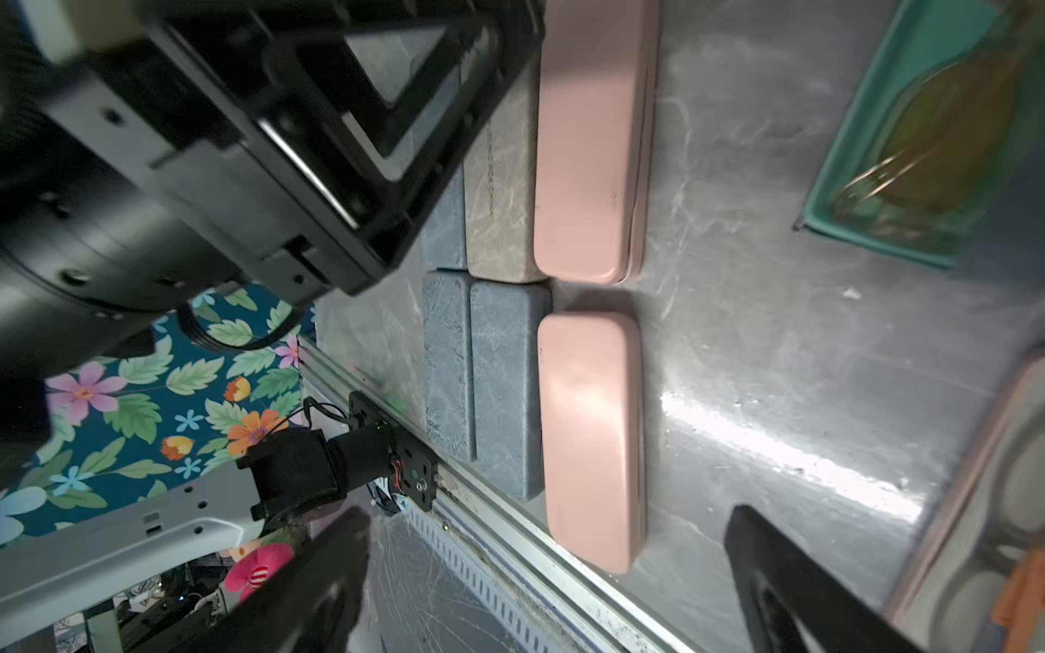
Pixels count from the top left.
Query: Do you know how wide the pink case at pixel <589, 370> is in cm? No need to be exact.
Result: 7 centimeters
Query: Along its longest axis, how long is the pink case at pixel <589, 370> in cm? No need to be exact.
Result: close to 16 centimeters
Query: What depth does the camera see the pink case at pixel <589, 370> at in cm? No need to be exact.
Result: Maybe 23 centimeters.
